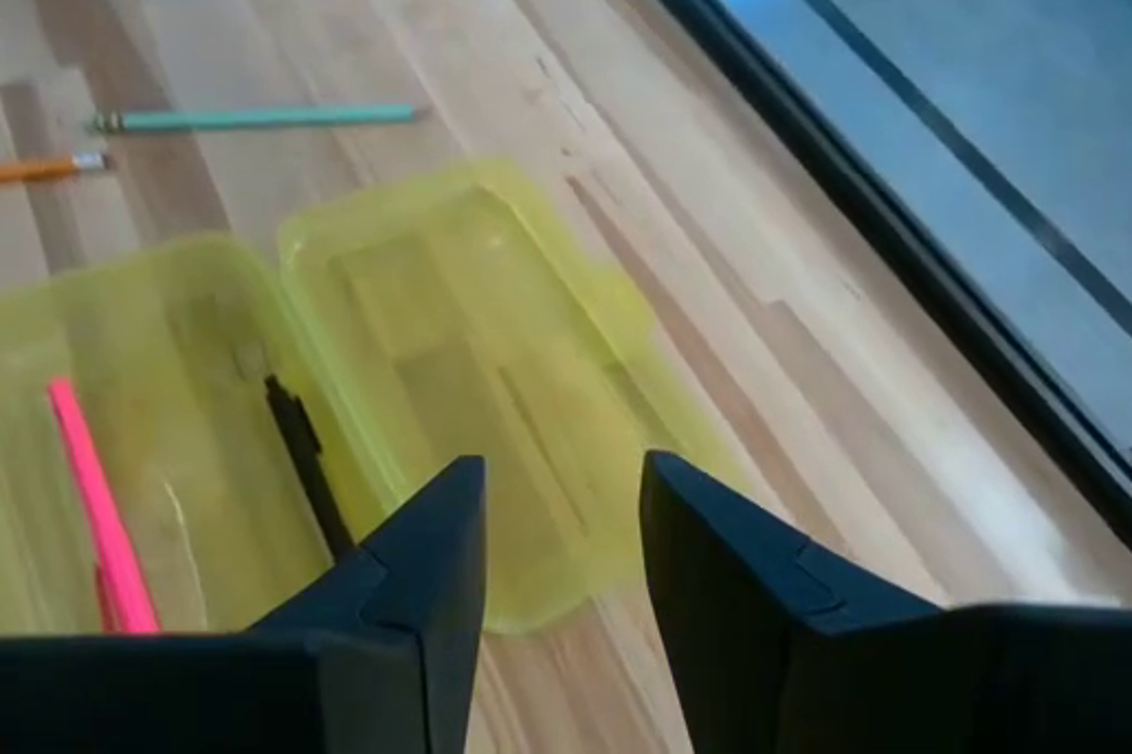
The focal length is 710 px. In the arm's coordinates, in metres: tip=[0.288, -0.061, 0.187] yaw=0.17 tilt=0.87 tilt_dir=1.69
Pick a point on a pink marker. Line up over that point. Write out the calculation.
Pink marker: at (100, 504)
Spot straight below the gripper: (491, 647)
Error right in the picture ≈ -0.161 m
Error up in the picture ≈ 0.052 m
Picture right, in the arm's axes = (cos(yaw), sin(yaw)) = (cos(0.17), sin(0.17)) = (0.986, 0.169)
Picture up, in the arm's axes = (-sin(yaw), cos(yaw)) = (-0.169, 0.986)
Move = error right × picture right + error up × picture up = -0.161 × (0.986, 0.169) + 0.052 × (-0.169, 0.986) = (-0.168, 0.024) m
Goal = tip + move = (0.288, -0.061) + (-0.168, 0.024) = (0.120, -0.037) m
Length of the move = √((-0.168)² + 0.024²) = 0.170 m
Lined up before the move (within 0.02 m)? 0.170 ≥ 0.02, so no
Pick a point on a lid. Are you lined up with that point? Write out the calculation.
Lid: at (480, 348)
Spot straight below the gripper: (491, 647)
Error right in the picture ≈ -0.005 m
Error up in the picture ≈ 0.135 m
Picture right, in the arm's axes = (cos(yaw), sin(yaw)) = (cos(0.17), sin(0.17)) = (0.986, 0.169)
Picture up, in the arm's axes = (-sin(yaw), cos(yaw)) = (-0.169, 0.986)
Move = error right × picture right + error up × picture up = -0.005 × (0.986, 0.169) + 0.135 × (-0.169, 0.986) = (-0.028, 0.132) m
Goal = tip + move = (0.288, -0.061) + (-0.028, 0.132) = (0.260, 0.071) m
Length of the move = √((-0.028)² + 0.132²) = 0.135 m
Lined up (within 0.02 m)? 0.135 ≥ 0.02, so no
